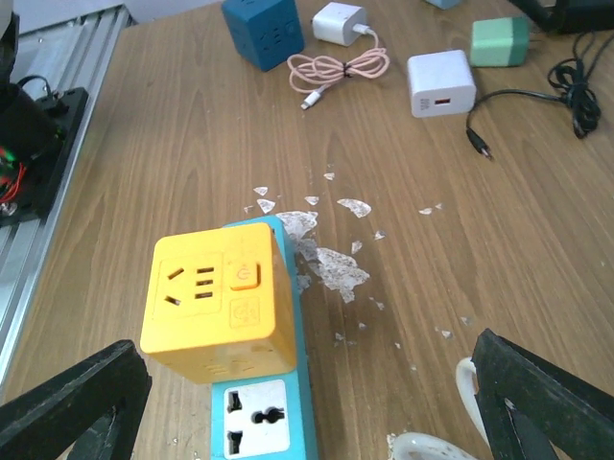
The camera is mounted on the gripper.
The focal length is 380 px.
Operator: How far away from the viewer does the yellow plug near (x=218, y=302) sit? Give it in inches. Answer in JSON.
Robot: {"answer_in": 6.4}
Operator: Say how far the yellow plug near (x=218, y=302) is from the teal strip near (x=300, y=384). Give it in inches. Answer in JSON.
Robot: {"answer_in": 2.9}
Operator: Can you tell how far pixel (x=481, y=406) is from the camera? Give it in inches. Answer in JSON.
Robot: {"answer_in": 3.6}
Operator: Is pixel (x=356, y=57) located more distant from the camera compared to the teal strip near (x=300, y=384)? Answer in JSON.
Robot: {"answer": true}
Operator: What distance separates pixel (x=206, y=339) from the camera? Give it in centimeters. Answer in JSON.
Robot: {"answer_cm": 15.5}
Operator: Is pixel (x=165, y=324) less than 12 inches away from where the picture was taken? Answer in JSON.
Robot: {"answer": true}
